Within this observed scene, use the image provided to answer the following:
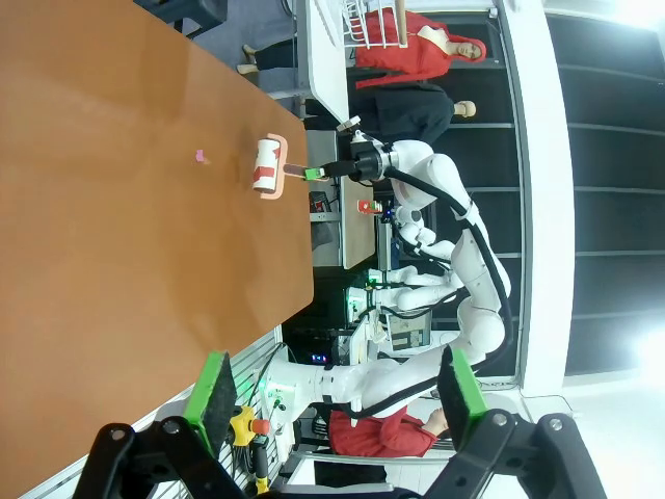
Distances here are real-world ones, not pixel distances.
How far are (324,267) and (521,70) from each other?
2.487m

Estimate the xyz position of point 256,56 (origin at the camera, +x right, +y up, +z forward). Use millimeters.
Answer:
(-515, 1343, 2277)

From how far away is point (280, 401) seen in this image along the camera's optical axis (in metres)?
0.972

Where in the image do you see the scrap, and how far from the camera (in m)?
[200, 156], 0.596 m

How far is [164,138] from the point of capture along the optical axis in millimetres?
506

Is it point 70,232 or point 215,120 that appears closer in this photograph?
point 70,232

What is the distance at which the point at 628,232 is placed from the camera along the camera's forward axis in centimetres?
276.4

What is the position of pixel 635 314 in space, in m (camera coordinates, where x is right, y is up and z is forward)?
(2.993, -0.586, 2.828)

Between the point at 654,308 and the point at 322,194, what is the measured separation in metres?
3.457

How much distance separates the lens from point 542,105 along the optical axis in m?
2.753

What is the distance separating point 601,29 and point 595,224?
6.550 feet

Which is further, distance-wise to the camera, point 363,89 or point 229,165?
point 363,89

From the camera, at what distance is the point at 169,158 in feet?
1.704

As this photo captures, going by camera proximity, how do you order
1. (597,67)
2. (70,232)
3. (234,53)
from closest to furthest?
(70,232), (234,53), (597,67)

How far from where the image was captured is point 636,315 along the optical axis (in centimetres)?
282.5

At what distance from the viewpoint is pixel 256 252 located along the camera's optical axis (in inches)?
32.06

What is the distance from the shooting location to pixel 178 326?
0.529 m

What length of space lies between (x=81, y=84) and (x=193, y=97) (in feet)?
0.823
